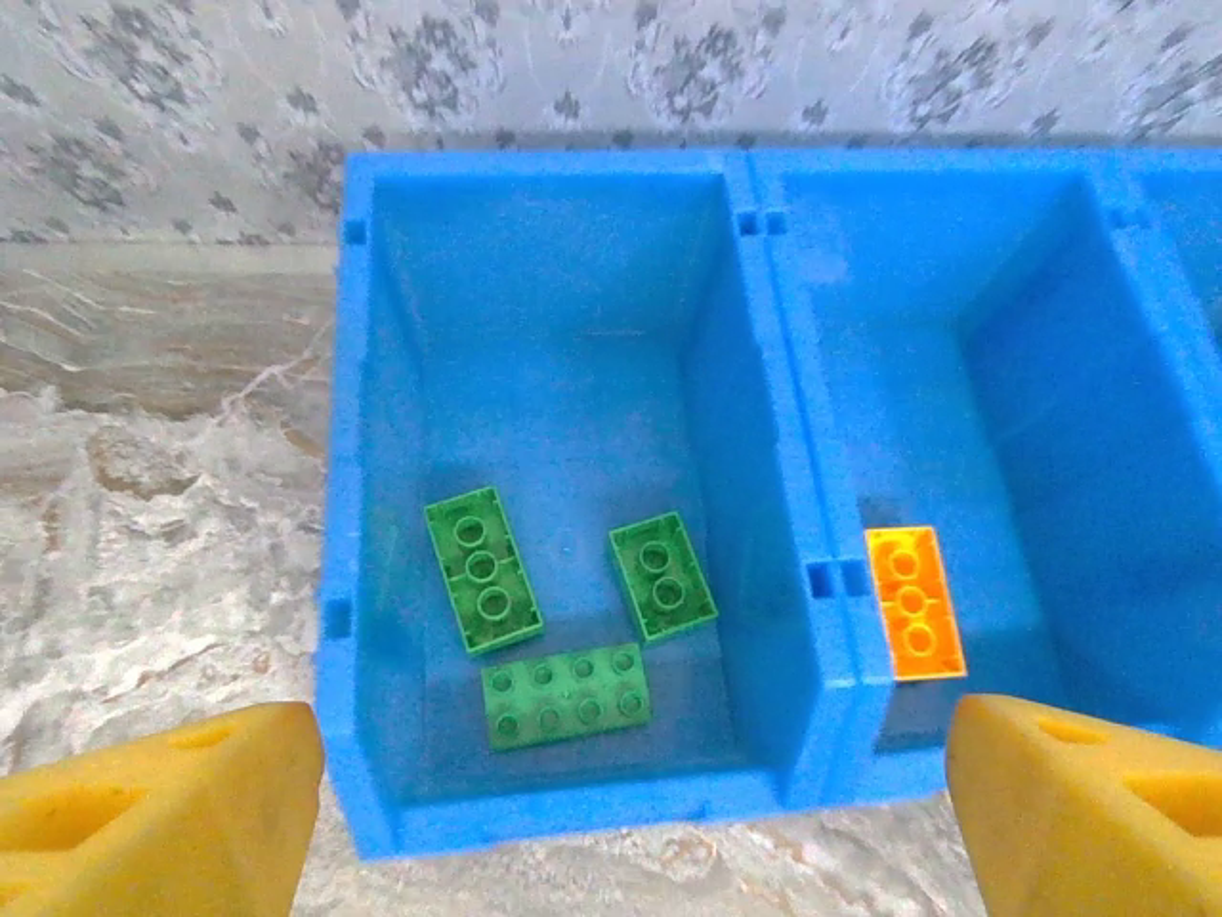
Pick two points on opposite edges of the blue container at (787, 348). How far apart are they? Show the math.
Actual size ≈ 24.1 cm
Endpoints: (768, 153), (771, 810)
Size in pixels = √((771 − 768)² + (810 − 153)²) = 657 px
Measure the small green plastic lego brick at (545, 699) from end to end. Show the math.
Actual size ≈ 6.3 cm
Endpoints: (486, 710), (646, 681)
Size in pixels = √((646 − 486)² + (710 − 681)²) = 163 px
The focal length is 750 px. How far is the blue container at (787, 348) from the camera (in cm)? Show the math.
Distance from the camera = focal length × actual size ÷ size in pixels = 750 × 24.1 ÷ 657 = 27.5 cm
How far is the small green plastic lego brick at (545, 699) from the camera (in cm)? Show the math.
Distance from the camera = focal length × actual size ÷ size in pixels = 750 × 6.3 ÷ 163 = 29.0 cm
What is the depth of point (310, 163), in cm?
35.9
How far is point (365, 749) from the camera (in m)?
0.209
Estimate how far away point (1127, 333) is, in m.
0.285
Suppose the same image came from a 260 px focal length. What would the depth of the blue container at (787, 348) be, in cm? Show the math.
Distance from the camera = focal length × actual size ÷ size in pixels = 260 × 24.1 ÷ 657 = 9.5 cm
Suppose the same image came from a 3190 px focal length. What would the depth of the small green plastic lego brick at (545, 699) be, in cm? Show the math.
Distance from the camera = focal length × actual size ÷ size in pixels = 3190 × 6.3 ÷ 163 = 123.3 cm
